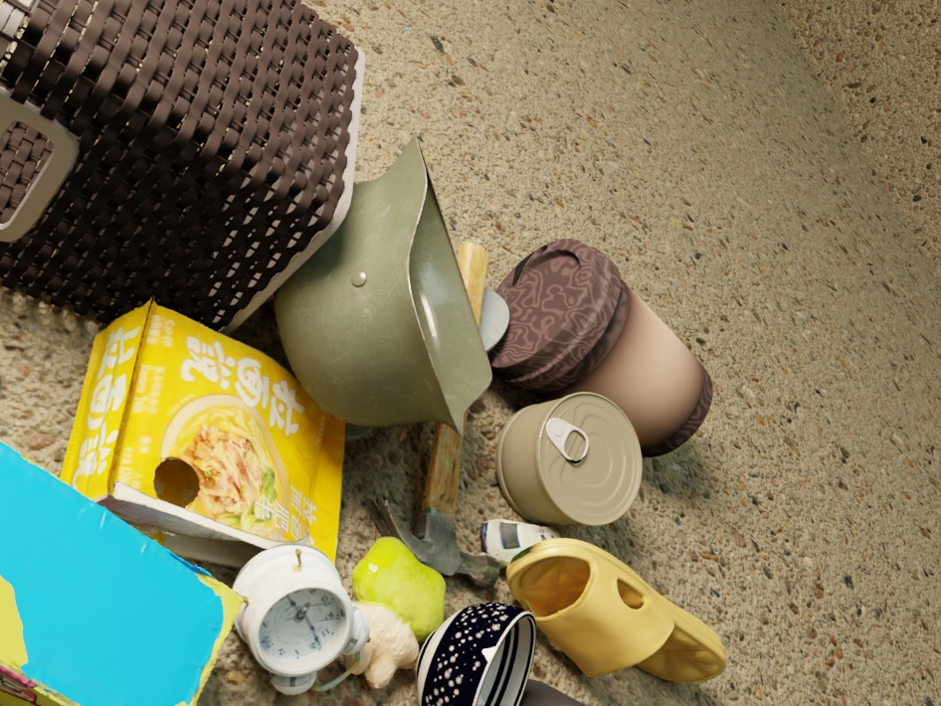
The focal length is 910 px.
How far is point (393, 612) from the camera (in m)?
0.70
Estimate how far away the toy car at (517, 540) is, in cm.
86.6
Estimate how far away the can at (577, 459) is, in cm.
90.0
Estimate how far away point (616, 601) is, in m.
0.79
